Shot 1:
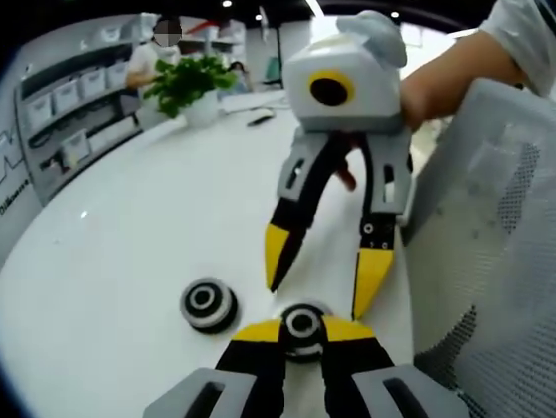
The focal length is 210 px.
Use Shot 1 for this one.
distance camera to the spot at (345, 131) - 14.4 cm
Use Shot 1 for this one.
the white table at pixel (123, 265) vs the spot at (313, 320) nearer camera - the spot at (313, 320)
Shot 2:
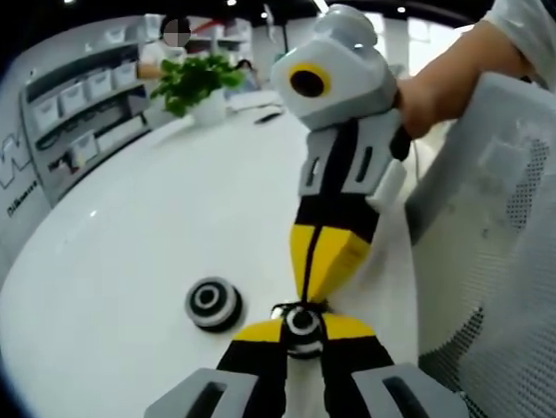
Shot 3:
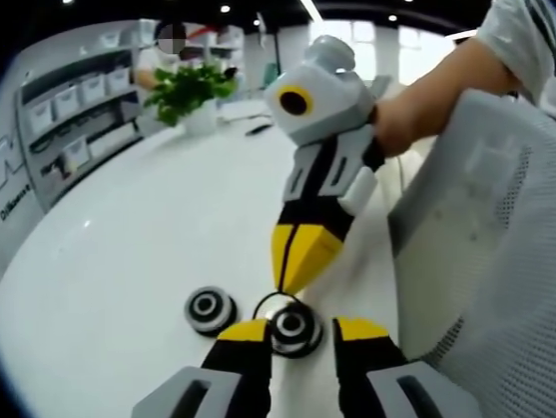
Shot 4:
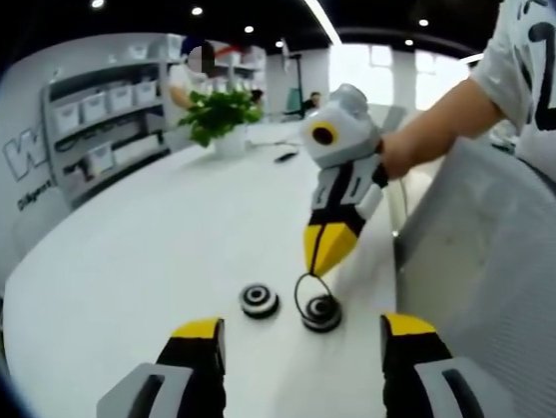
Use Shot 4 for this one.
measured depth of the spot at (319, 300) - 20.1 cm
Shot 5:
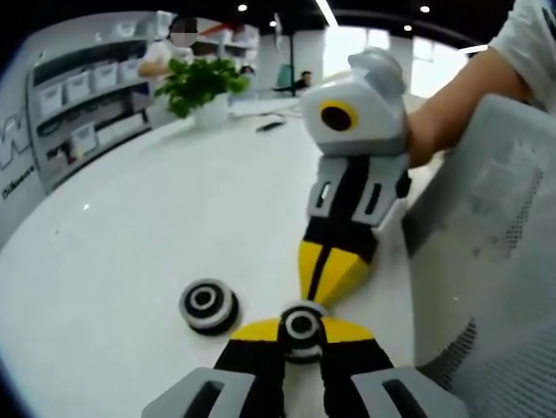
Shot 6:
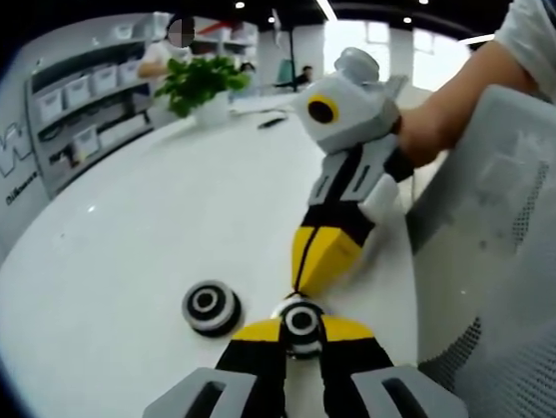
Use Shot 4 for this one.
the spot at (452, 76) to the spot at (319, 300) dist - 570.9 cm
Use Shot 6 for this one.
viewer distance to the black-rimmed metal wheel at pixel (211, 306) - 13.1 cm
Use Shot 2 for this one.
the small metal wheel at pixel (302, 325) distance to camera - 11.7 cm
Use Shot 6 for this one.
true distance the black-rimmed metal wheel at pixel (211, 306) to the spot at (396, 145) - 18.0 cm
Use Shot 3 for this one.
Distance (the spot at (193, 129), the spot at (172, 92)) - 17.7 cm
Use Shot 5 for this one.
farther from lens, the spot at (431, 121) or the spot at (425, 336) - the spot at (431, 121)
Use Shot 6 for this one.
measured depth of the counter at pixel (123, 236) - 24.3 cm
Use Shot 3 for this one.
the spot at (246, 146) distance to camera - 51.8 cm
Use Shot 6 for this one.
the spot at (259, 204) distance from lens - 26.2 cm
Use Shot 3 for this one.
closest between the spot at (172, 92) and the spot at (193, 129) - the spot at (172, 92)
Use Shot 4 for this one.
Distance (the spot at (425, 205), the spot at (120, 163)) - 260.2 cm
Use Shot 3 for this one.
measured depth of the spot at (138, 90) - 156.6 cm
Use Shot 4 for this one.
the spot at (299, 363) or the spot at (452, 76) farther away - the spot at (452, 76)
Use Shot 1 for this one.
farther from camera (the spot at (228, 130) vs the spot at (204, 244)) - the spot at (228, 130)
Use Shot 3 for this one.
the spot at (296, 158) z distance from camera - 19.3 cm
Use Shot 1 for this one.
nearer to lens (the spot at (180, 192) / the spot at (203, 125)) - the spot at (180, 192)
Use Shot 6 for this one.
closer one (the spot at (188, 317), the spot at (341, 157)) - the spot at (188, 317)
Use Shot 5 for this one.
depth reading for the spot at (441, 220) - 17.9 cm
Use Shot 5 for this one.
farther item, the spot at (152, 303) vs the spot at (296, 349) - the spot at (152, 303)
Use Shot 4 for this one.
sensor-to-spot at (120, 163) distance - 185.3 cm
